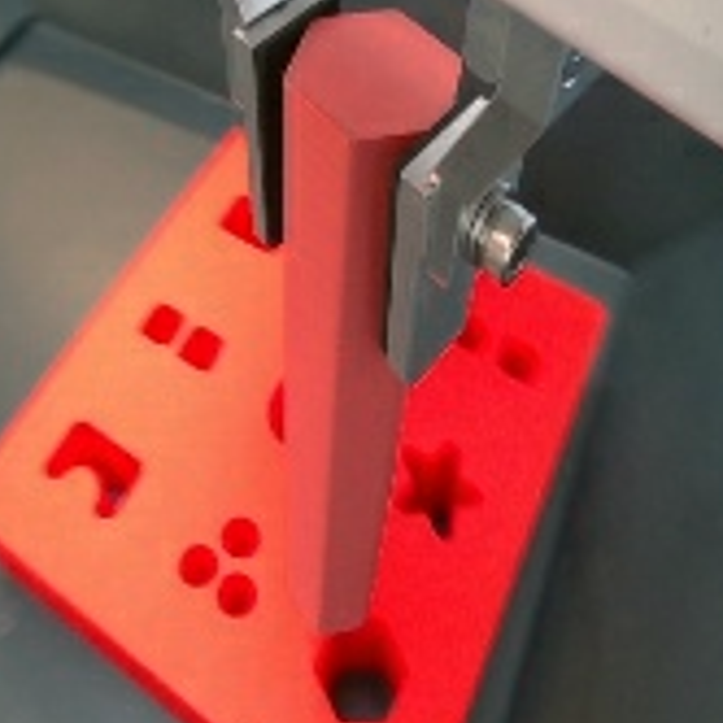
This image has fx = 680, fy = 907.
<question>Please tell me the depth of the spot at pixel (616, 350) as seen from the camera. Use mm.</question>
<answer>398 millimeters, roughly.</answer>
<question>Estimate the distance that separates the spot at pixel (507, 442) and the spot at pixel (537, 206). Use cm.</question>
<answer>Somewhere around 17.0 centimeters.</answer>
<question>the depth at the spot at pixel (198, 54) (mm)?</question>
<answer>Somewhere near 507 millimeters.</answer>
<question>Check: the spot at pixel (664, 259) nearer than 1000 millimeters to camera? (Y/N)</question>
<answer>Y</answer>
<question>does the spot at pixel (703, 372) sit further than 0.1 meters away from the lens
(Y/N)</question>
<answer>Y</answer>
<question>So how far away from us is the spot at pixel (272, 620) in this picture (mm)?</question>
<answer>274 millimeters from the camera.</answer>
